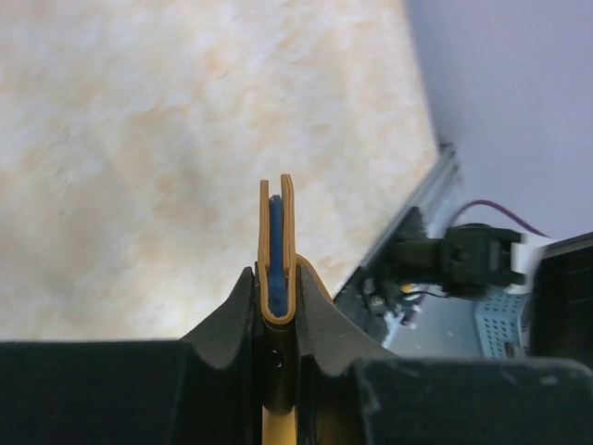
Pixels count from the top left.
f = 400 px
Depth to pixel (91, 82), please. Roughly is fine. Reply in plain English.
Approximately 251mm.
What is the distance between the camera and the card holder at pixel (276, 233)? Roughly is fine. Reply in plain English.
It's 128mm away.
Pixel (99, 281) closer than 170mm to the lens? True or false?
False
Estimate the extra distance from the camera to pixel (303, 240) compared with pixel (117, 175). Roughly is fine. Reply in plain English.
Something like 152mm.
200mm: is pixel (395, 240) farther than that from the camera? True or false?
True
